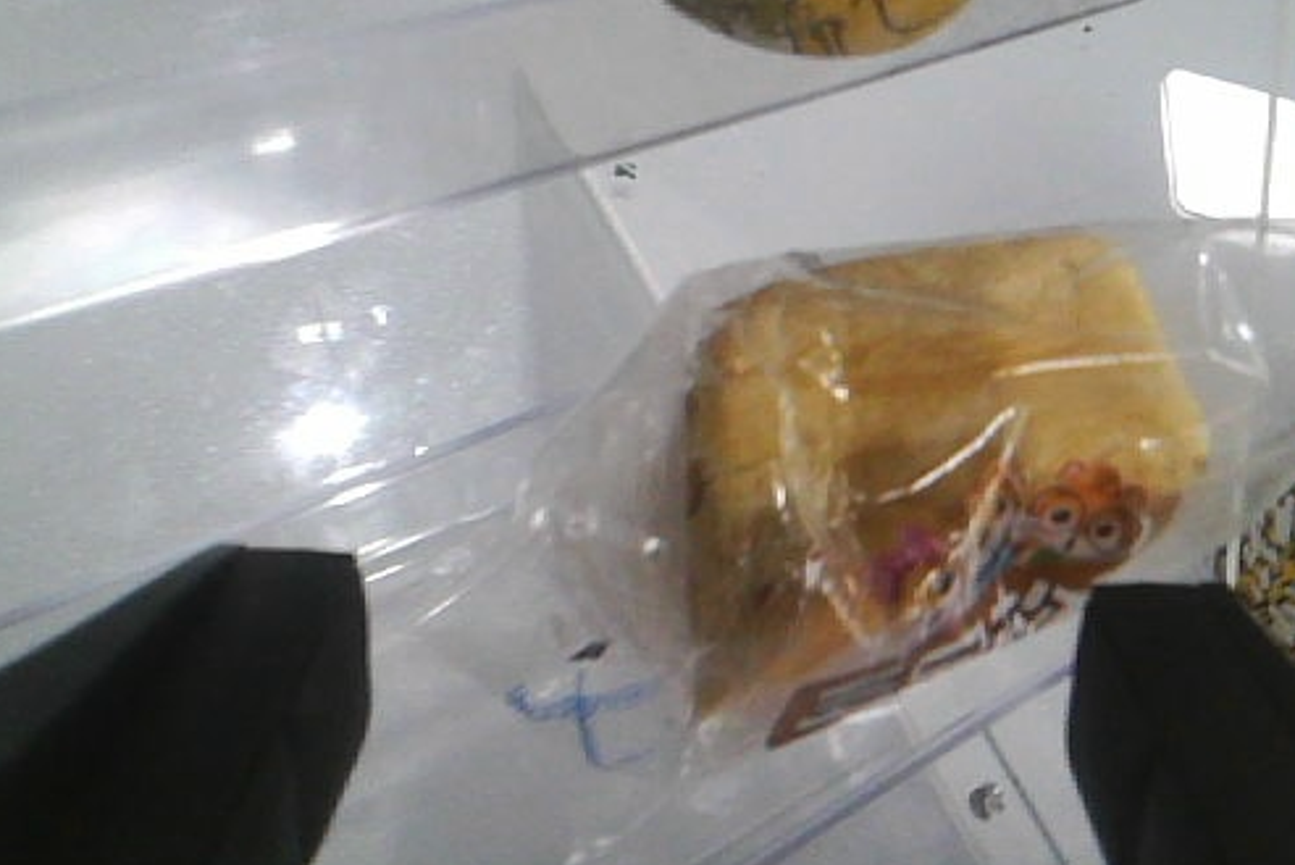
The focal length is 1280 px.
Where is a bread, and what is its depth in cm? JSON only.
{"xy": [897, 408], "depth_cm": 16.4}
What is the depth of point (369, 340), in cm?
34.8
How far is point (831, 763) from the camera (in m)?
0.331
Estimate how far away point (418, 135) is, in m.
0.168
